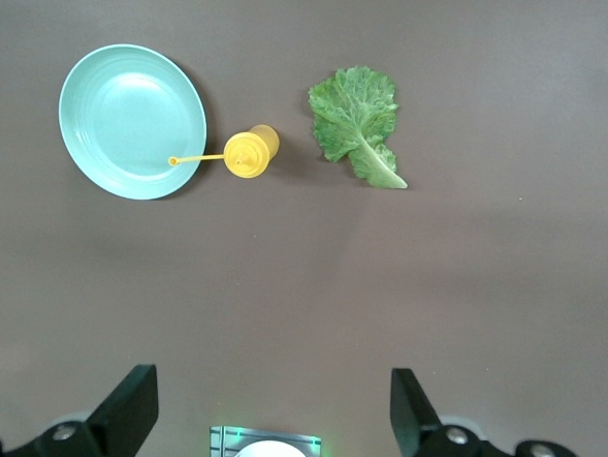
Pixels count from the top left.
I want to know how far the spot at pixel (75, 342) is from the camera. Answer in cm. Approximately 66.3 cm.
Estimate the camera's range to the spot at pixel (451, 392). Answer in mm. 655 mm from the camera.
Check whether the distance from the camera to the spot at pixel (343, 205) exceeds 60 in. No.
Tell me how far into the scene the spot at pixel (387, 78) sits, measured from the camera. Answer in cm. The depth is 51.0 cm.
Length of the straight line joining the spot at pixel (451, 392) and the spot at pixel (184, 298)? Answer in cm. Approximately 46.3 cm.
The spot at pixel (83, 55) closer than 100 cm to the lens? Yes.
